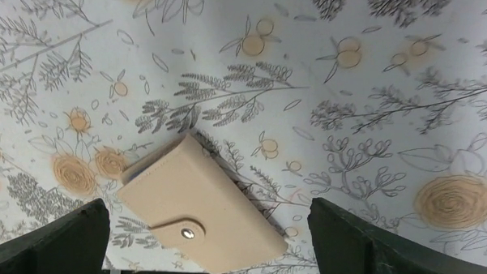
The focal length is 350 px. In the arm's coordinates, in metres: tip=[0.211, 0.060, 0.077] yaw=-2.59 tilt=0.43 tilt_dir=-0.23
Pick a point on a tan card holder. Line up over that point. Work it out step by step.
Tan card holder: at (180, 192)
Going straight down, the gripper lands at: (248, 125)
Error right in the image ≈ -0.040 m
Error up in the image ≈ -0.048 m
Image right, in the arm's axes = (cos(yaw), sin(yaw)) = (cos(-2.59), sin(-2.59)) = (-0.852, -0.524)
Image up, in the arm's axes = (-sin(yaw), cos(yaw)) = (0.524, -0.852)
Move = error right × image right + error up × image up = -0.040 × (-0.852, -0.524) + (-0.048) × (0.524, -0.852) = (0.009, 0.062) m
New position = tip + move = (0.211, 0.060) + (0.009, 0.062) = (0.220, 0.122) m
Distance to move = √(0.009² + 0.062²) = 0.063 m
Already lined up (within 0.02 m)? 0.063 ≥ 0.02, so no
